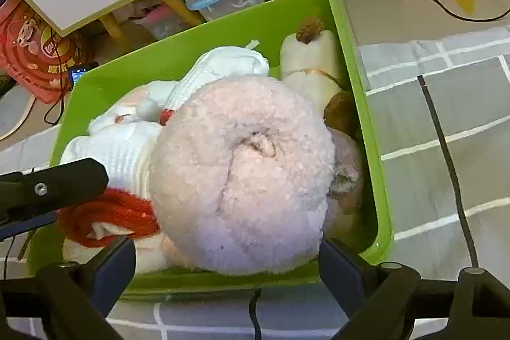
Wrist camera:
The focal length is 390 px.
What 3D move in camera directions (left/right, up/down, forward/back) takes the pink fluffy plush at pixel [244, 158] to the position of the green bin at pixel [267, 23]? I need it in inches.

right by 1.0 / up by 4.2 / forward by 5.9

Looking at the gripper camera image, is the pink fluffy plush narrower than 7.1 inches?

yes

